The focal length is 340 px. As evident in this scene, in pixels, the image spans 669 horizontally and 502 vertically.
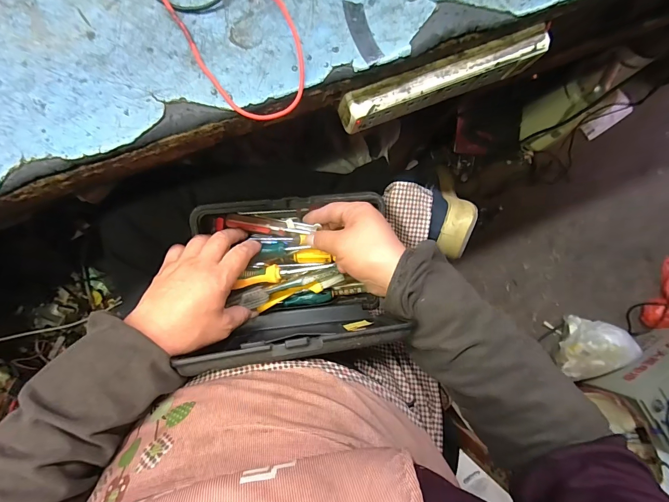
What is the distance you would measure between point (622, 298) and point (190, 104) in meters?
1.449

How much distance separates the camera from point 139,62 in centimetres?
25.8

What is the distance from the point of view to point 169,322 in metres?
0.319

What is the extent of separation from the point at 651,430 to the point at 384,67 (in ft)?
4.060

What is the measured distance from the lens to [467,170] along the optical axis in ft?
3.678

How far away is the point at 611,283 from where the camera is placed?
1.164 metres

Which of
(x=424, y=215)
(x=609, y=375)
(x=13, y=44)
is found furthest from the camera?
(x=609, y=375)

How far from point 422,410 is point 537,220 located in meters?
1.001

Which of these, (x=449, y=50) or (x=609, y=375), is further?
(x=609, y=375)

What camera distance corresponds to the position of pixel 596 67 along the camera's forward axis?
0.940m

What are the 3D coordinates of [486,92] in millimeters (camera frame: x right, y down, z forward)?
(500, -520, 1105)

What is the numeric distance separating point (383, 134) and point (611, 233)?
36.53 inches

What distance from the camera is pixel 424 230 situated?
1.486ft

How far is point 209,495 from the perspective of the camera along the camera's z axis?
7.79 inches

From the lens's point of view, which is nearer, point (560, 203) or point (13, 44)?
point (13, 44)

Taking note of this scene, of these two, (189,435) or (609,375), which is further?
(609,375)

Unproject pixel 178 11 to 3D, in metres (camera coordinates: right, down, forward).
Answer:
(-0.122, -0.187, 0.264)

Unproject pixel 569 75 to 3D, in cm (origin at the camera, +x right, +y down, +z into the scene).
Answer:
(66.1, -49.4, 94.9)

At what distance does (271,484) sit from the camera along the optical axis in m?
0.204

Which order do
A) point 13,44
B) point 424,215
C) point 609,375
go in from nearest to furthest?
point 13,44 → point 424,215 → point 609,375

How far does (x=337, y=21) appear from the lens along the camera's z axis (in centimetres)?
27.9

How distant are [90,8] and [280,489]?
0.368 meters

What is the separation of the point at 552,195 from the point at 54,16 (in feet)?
4.333
